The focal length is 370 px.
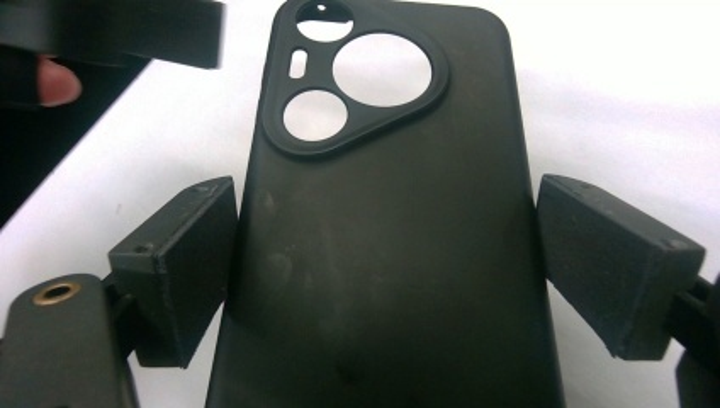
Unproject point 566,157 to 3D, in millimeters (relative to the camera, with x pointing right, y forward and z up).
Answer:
(83, 148, 19)

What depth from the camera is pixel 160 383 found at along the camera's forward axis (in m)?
0.18

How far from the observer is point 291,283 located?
0.277ft

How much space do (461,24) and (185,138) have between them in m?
0.24

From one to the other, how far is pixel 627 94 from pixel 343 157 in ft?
0.43

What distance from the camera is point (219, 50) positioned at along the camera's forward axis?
0.440ft

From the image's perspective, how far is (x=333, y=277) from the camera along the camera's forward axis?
0.09 meters

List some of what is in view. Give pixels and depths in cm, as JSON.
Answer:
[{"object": "black phone case", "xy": [382, 255], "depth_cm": 8.6}]

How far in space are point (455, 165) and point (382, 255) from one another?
0.097ft

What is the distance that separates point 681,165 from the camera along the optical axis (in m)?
0.13

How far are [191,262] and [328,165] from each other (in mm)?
39

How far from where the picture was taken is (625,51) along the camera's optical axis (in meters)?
0.16

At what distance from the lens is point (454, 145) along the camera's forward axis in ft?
0.31

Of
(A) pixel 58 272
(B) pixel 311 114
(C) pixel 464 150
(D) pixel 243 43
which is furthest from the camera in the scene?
(D) pixel 243 43

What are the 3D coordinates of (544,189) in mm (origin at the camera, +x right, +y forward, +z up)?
(45, 89, 3)

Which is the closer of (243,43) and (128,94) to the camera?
(243,43)

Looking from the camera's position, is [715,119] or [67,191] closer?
[715,119]

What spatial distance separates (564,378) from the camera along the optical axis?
0.11 meters
